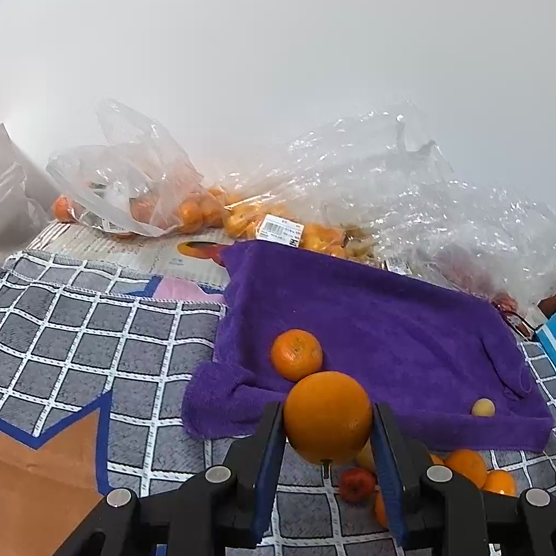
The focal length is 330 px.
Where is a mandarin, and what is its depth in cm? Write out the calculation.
Position in the image: (296, 354)
Edge pixels: (272, 366), (319, 343)
Span in the image = √((319 - 272)² + (366 - 343)²) = 52 px
Physical span ≈ 4.0 cm
Depth = focal length × physical span / span in the image = 330 × 4.0 / 52 = 25.4 cm
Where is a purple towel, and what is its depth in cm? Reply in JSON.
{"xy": [387, 319], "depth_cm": 37.8}
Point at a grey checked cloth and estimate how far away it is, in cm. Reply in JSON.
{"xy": [116, 362], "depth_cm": 22.3}
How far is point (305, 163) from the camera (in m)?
0.38
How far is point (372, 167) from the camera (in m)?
0.41
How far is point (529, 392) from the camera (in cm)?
32.4
